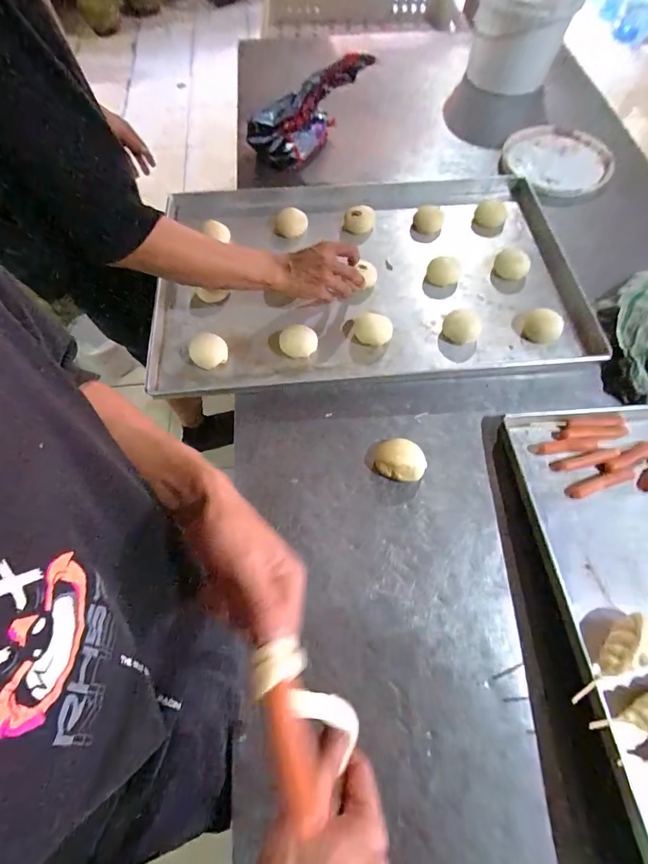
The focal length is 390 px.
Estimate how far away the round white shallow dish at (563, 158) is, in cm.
83.3
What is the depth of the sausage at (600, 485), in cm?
52.7
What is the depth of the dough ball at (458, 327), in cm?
62.5
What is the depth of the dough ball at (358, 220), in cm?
73.6
